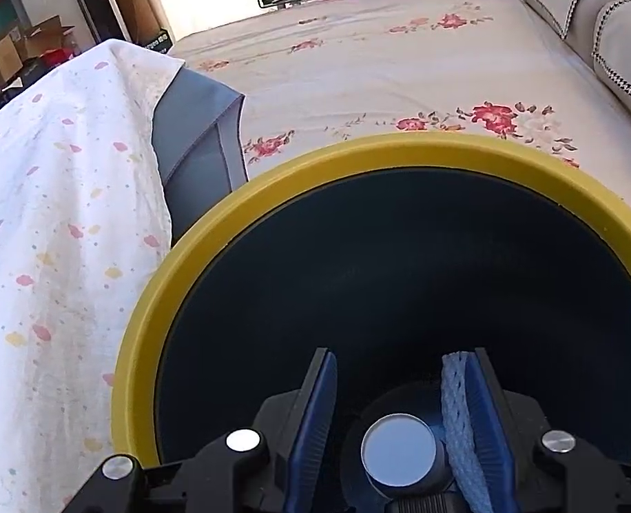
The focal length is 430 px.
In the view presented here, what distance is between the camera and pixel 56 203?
0.665 feet

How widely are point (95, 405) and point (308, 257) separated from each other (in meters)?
0.137

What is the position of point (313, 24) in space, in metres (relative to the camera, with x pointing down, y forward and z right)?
(-1.031, 1.701, -0.051)

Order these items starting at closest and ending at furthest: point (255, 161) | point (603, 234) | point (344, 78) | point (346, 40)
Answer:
point (603, 234) → point (255, 161) → point (344, 78) → point (346, 40)

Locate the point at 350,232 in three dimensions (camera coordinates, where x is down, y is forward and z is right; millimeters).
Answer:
(-13, 233, 19)

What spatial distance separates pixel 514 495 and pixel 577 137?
101.8cm

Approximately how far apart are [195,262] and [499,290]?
0.528 ft

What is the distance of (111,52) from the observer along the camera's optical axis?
0.929ft

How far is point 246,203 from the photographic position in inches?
8.35

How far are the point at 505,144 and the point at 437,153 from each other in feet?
0.113

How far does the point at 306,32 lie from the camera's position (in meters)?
1.659

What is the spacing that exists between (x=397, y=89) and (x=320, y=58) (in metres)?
0.417

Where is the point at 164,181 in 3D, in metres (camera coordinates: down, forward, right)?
(-0.068, 0.372, -0.142)

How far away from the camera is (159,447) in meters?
0.157

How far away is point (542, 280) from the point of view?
0.631ft

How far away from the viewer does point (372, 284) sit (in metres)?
0.247

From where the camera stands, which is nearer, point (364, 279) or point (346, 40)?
point (364, 279)

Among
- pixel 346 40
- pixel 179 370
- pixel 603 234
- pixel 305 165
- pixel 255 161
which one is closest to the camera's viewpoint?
pixel 603 234

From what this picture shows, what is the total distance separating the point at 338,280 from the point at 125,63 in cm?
24.9

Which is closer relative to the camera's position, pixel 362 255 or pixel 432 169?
pixel 432 169

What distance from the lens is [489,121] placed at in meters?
0.949

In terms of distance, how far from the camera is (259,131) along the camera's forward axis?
1191mm

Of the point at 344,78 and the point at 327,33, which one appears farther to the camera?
the point at 327,33
